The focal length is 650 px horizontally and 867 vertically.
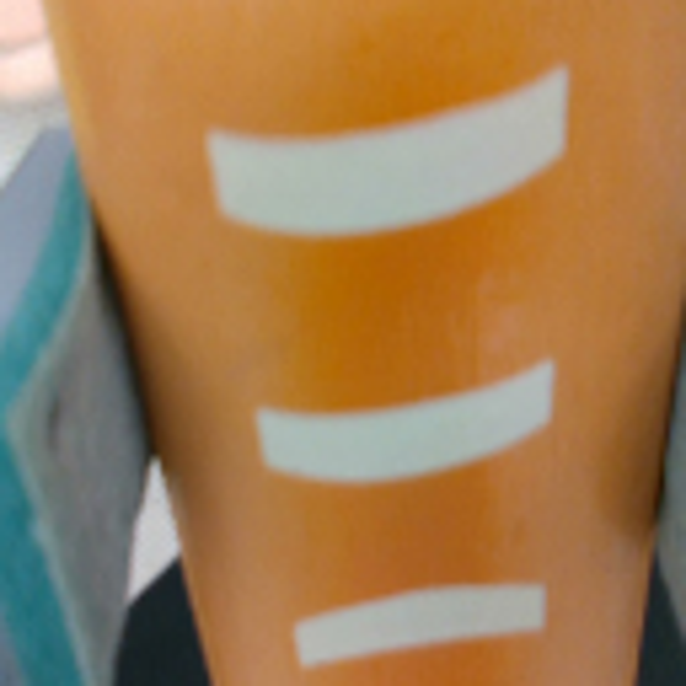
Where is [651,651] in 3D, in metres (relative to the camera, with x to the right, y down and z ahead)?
(0.106, 0.078, 0.226)

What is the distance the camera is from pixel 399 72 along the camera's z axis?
0.194 feet

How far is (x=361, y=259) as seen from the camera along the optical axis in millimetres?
67

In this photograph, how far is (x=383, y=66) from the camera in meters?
0.059

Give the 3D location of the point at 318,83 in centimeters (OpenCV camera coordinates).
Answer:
(-0.2, -1.8, 6.0)

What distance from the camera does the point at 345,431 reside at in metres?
0.076

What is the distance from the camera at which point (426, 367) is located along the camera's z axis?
0.237 feet

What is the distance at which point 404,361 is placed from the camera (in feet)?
0.236

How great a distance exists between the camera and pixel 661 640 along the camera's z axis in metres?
0.225

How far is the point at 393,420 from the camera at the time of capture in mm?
75

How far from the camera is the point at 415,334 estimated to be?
7.1cm
